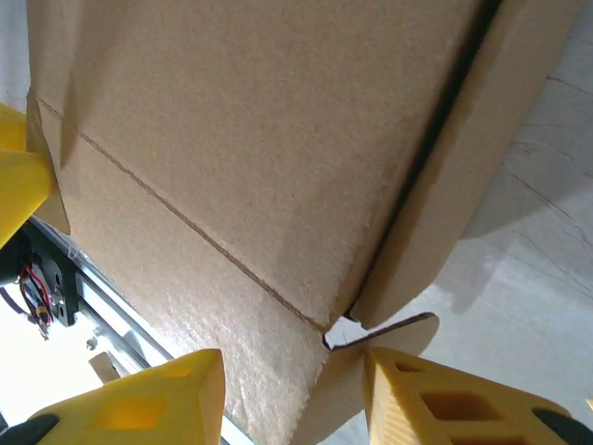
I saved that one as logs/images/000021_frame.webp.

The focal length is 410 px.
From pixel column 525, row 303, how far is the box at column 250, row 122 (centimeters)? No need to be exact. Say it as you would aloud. nine centimetres
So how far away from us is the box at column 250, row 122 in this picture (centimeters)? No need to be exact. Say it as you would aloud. eight centimetres
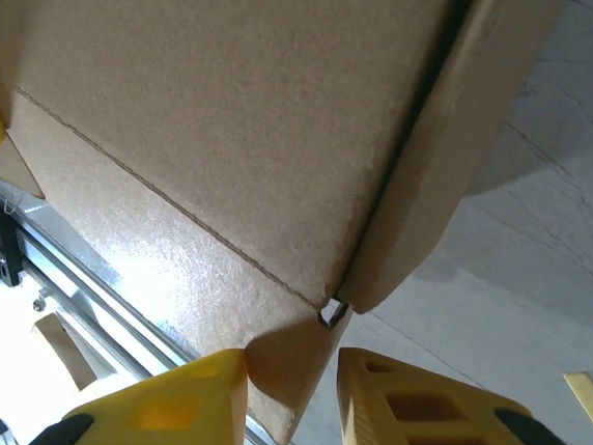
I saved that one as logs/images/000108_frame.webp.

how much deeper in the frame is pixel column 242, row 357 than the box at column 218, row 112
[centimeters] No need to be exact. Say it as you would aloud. two centimetres
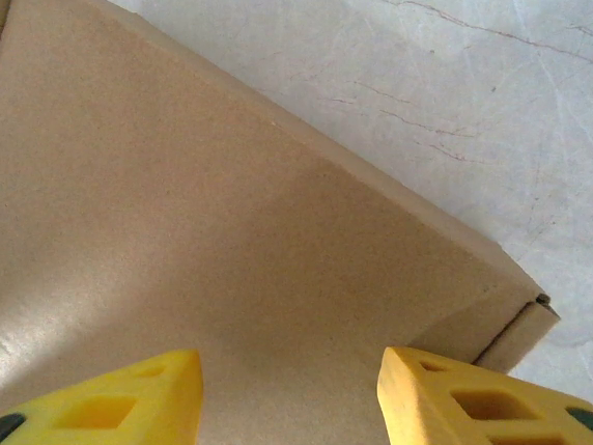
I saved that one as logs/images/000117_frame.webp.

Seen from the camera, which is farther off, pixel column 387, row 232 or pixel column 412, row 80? pixel column 412, row 80
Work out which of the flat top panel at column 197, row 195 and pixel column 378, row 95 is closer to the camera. the flat top panel at column 197, row 195
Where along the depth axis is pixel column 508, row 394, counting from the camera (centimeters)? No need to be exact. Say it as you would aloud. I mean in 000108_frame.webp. eleven centimetres
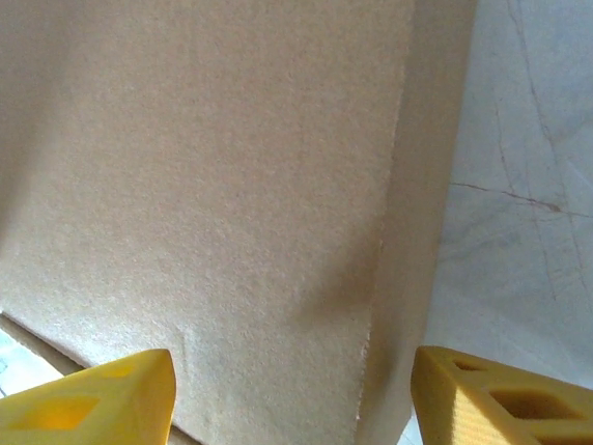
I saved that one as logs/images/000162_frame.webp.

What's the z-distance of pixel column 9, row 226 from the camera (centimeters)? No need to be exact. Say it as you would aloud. fourteen centimetres
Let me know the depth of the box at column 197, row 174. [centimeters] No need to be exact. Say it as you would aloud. nine centimetres
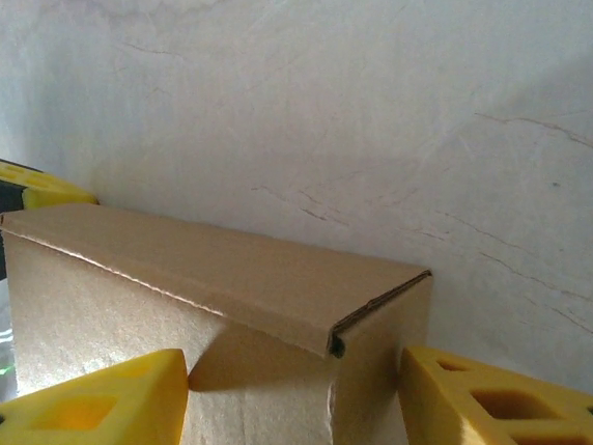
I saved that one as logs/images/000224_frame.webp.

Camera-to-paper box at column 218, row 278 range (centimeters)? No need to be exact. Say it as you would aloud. ten centimetres
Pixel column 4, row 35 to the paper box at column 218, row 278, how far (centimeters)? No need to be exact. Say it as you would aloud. twenty-seven centimetres
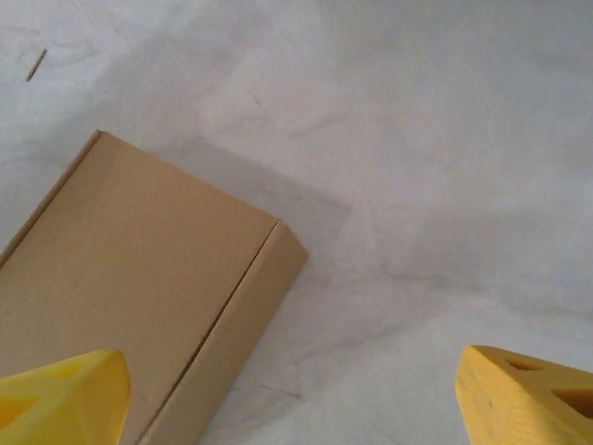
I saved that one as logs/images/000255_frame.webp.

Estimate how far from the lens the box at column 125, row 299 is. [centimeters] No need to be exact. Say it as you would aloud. twenty-one centimetres
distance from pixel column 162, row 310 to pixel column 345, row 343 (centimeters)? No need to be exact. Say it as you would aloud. ten centimetres
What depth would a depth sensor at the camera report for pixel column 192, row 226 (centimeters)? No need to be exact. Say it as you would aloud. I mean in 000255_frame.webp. twenty-one centimetres
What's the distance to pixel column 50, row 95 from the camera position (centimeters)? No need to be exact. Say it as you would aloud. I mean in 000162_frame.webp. twelve centimetres
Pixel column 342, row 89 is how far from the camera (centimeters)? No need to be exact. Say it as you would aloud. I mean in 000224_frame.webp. twelve centimetres
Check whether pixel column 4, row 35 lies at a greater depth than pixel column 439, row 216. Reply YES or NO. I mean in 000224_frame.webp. YES
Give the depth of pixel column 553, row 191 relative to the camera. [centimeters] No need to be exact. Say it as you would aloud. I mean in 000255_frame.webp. twenty-two centimetres
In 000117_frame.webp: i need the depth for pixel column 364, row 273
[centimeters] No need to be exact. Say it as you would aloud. ten centimetres
